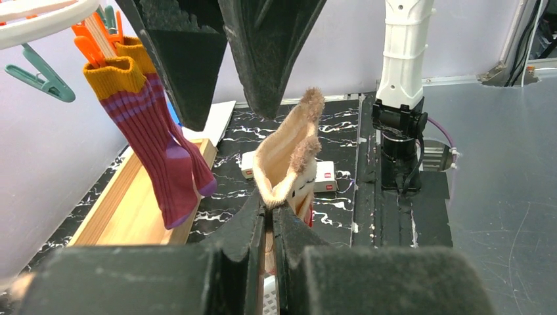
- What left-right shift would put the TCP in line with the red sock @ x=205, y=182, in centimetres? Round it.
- The arm's lateral step to align the jaws with the red sock @ x=205, y=182 is 13 cm left.
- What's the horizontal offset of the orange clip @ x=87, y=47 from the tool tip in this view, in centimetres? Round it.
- I need to move sideways to line up with the orange clip @ x=87, y=47, and the move is 21 cm left.
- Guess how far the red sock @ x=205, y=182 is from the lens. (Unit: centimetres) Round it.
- In camera coordinates, the red sock @ x=205, y=182 has a depth of 56 cm.
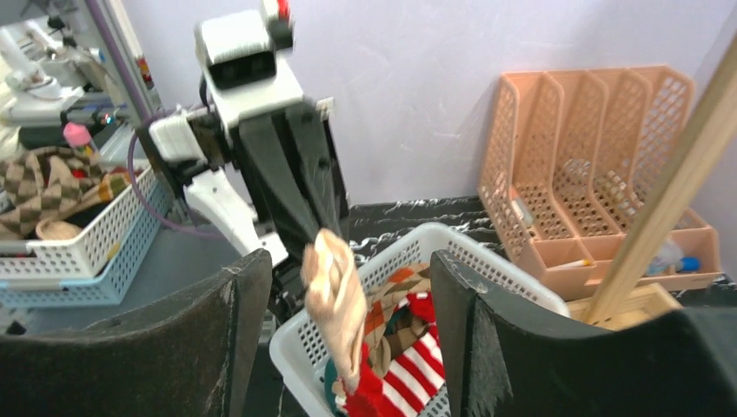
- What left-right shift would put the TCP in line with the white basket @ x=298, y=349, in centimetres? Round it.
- The arm's lateral step to align the jaws with the white basket @ x=298, y=349 is 9 cm left.
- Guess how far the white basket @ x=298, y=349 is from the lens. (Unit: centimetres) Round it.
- In camera coordinates, the white basket @ x=298, y=349 has a depth of 52 cm.
